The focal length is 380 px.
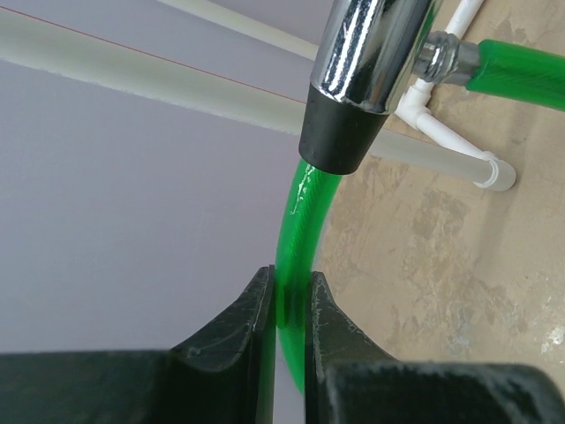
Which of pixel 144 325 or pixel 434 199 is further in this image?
pixel 144 325

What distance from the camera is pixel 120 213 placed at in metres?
0.623

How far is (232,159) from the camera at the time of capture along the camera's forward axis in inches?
26.37

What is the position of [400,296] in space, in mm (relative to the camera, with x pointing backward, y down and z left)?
(-558, 127, -178)

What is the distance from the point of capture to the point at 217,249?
0.707 metres

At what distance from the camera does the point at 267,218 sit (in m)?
0.730

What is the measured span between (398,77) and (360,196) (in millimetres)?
595

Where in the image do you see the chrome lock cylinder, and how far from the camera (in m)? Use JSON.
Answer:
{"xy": [368, 62], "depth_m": 0.078}

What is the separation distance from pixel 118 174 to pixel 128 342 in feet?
0.990

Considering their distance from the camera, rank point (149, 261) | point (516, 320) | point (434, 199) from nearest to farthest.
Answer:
point (516, 320) < point (434, 199) < point (149, 261)

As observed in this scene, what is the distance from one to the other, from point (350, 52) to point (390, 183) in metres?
0.547

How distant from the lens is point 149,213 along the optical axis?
64.0 cm

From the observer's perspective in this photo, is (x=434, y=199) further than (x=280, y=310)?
Yes

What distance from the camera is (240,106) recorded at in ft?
0.836

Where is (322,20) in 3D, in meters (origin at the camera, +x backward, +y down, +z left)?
(-0.658, -0.333, -0.071)

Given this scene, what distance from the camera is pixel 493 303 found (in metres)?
0.425

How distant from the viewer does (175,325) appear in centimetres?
71.8

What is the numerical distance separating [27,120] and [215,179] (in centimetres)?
27.2
